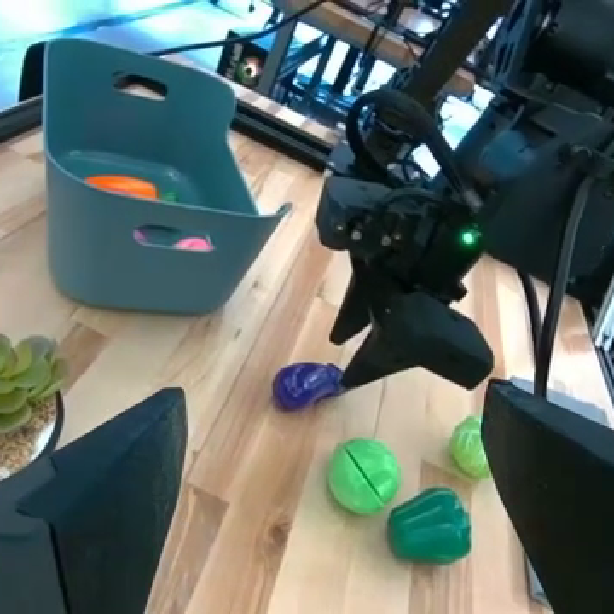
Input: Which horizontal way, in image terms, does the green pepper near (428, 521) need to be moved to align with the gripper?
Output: left
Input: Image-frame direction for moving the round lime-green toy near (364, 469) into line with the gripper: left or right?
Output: left
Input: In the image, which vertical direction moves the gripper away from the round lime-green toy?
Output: up
